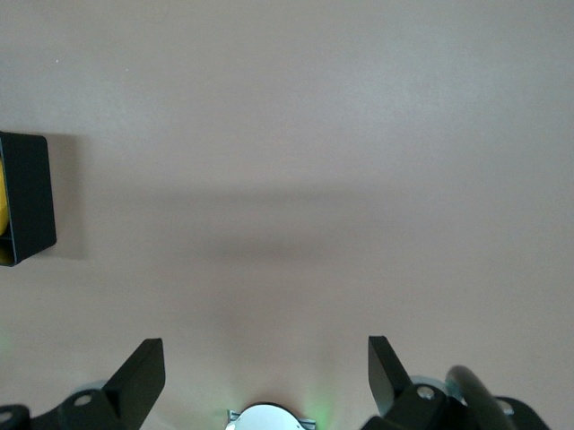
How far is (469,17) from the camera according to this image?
20.20 inches

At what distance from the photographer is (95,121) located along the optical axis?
644mm

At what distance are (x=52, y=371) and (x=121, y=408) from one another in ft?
2.944

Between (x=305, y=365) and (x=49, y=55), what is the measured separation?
2.495 ft

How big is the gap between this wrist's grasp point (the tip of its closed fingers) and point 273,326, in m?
0.540

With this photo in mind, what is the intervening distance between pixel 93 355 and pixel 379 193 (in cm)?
71.0

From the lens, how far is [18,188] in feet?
1.979

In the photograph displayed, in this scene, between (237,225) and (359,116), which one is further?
(237,225)

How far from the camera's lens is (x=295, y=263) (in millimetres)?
644

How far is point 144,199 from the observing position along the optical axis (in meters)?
0.664

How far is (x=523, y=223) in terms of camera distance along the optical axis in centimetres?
56.5

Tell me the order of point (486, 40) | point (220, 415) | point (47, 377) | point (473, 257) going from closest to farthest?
point (486, 40), point (473, 257), point (220, 415), point (47, 377)

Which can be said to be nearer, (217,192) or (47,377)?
(217,192)

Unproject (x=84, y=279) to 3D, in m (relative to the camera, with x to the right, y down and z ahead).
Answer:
(-0.432, 0.132, 0.727)

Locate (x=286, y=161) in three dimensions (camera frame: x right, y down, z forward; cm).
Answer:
(-0.5, -9.5, 60.4)

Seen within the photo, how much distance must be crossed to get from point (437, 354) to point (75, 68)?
2.782 feet

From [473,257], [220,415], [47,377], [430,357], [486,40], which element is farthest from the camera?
[47,377]

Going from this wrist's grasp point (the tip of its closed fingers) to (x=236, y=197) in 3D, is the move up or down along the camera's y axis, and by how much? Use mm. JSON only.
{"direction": "up", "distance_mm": 94}

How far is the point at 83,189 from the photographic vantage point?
26.78 inches

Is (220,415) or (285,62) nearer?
(285,62)

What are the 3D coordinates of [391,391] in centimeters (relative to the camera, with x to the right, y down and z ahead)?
(3.4, 5.9, 11.5)

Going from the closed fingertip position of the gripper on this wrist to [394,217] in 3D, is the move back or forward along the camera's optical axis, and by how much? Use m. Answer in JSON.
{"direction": "forward", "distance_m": 0.433}

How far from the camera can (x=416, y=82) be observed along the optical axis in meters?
0.544

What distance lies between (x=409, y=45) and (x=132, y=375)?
1.893ft

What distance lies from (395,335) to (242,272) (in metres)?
0.311

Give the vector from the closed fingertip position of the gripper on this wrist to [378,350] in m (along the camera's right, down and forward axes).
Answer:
(0.046, -0.007, -0.029)

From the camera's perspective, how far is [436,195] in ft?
1.895
